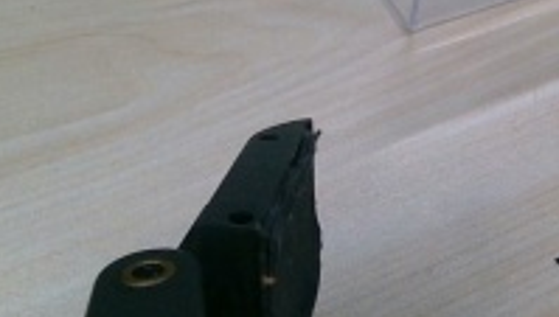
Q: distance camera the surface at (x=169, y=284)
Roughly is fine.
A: 7 centimetres
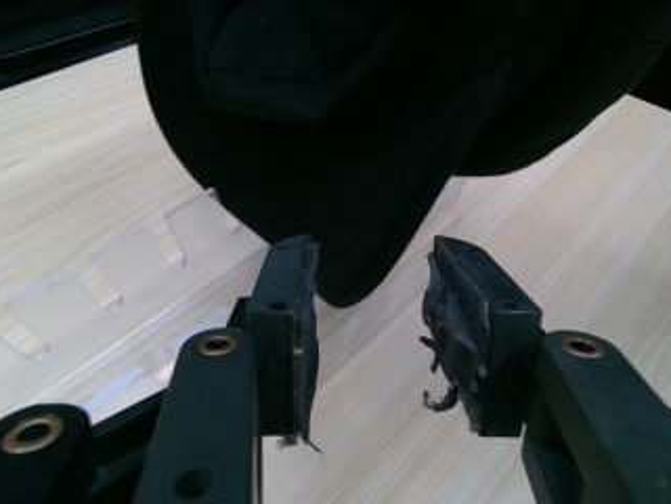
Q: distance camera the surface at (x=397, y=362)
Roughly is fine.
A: 25 centimetres
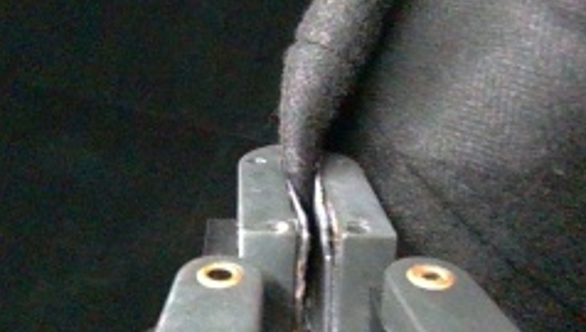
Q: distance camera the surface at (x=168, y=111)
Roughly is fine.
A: 111 centimetres
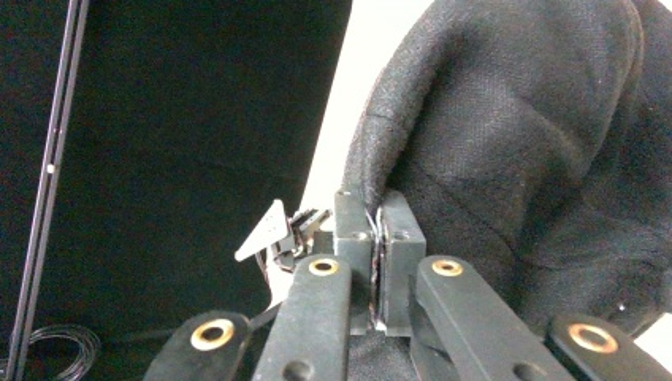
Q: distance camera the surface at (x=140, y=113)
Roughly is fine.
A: 97 centimetres
